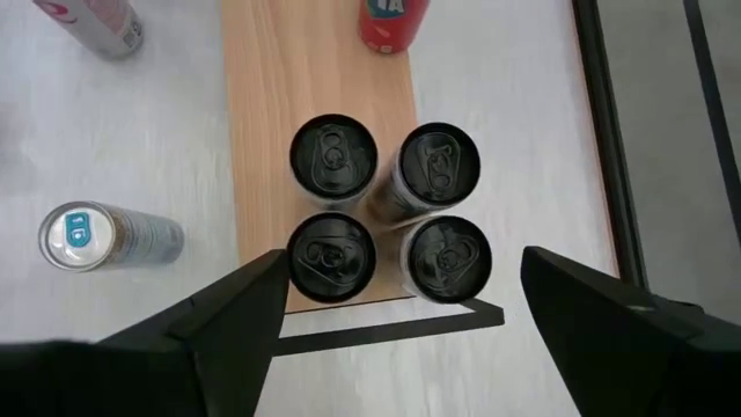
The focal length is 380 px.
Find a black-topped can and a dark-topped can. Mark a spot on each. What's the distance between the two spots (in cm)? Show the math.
Black-topped can: at (330, 242), depth ≈ 22.6 cm
Dark-topped can: at (431, 180), depth ≈ 23.9 cm
Difference across the image ≈ 7.4 cm
Depth difference = 23.9 - 22.6 = 1.3 cm
Distance = √(difference across the image² + depth difference²) = √(7.4² + 1.3²) = 7.5 cm
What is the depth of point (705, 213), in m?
1.50
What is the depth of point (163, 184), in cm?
40.8
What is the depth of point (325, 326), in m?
0.41
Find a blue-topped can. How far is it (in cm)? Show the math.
Position in the image: (96, 235)
Edges: (111, 206), (111, 268)
Apparent size = 268 - 206 = 62 px
Physical size ≈ 4.6 cm
Depth = focal length · physical size / apparent size = 380 · 4.6 / 62 = 28.2 cm
